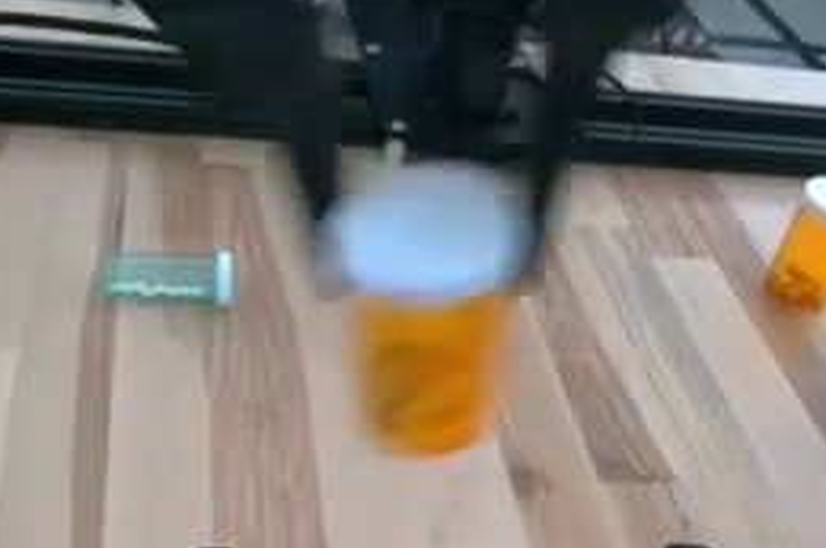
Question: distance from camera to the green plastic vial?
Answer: 0.533m

